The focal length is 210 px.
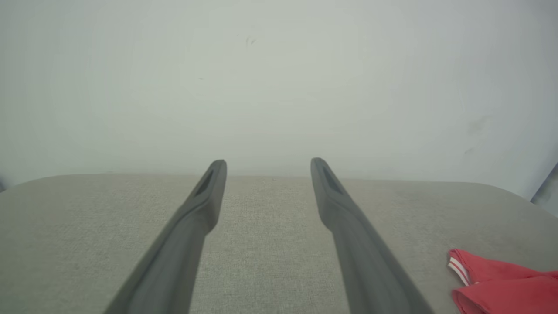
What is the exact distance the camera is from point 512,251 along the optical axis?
297 millimetres

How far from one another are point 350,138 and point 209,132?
390mm

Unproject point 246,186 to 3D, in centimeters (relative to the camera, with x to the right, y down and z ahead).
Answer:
(-5.9, 6.9, 40.1)

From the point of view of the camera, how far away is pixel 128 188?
361 mm

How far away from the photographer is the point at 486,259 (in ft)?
0.887

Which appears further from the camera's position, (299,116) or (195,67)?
(299,116)

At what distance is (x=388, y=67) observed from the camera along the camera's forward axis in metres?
0.545

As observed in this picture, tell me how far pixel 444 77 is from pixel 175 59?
0.695 meters

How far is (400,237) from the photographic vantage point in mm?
303

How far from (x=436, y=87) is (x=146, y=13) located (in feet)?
2.418

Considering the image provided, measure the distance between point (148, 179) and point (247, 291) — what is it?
294 mm

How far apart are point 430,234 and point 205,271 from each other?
1.048 ft

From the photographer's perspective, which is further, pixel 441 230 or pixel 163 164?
pixel 163 164

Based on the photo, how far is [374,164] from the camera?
664 mm

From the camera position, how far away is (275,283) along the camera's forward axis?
0.225 m

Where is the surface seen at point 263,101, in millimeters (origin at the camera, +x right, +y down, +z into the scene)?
(-35, -119, 539)

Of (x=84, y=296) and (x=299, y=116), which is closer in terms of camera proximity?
(x=84, y=296)

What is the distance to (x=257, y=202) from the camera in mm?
353

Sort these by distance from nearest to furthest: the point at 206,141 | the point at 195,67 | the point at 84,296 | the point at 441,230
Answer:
1. the point at 84,296
2. the point at 441,230
3. the point at 195,67
4. the point at 206,141

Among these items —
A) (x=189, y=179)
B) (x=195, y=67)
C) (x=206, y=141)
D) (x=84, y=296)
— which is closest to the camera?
(x=84, y=296)

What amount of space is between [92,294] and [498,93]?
0.997m

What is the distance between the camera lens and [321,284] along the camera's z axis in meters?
0.229

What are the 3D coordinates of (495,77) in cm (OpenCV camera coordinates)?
(64.1, -20.8, 59.8)
